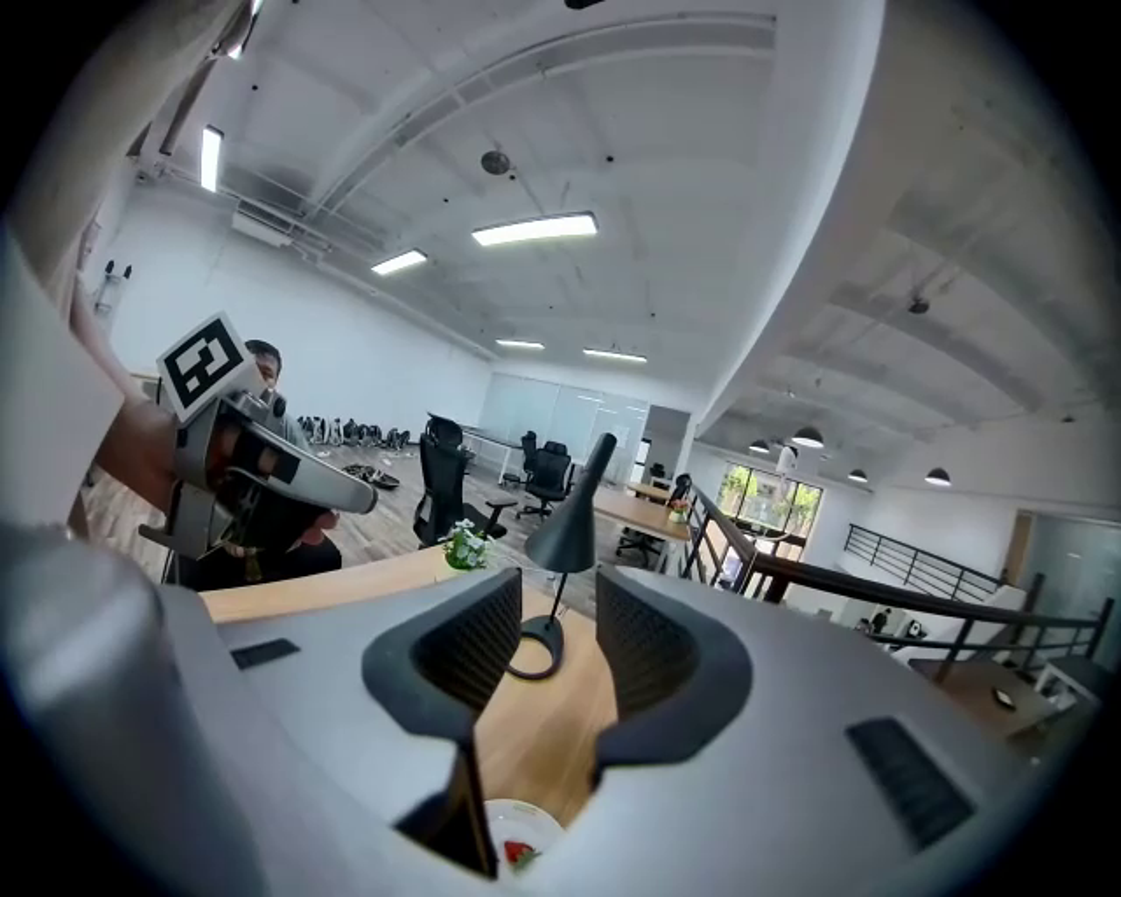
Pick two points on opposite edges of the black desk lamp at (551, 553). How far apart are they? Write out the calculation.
Actual size ≈ 12.9 cm
Endpoints: (524, 548), (595, 561)
Size in the image = √((595 - 524)² + (561 - 548)²) = 72 px
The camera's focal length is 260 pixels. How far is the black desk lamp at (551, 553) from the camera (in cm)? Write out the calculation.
Depth = focal length × actual size / size in the image = 260 × 12.9 / 72 = 46.6 cm
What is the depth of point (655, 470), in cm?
525.6
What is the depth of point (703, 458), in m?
5.417
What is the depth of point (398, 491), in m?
3.003
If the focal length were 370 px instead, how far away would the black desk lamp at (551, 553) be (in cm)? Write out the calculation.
Depth = focal length × actual size / size in the image = 370 × 12.9 / 72 = 66.3 cm
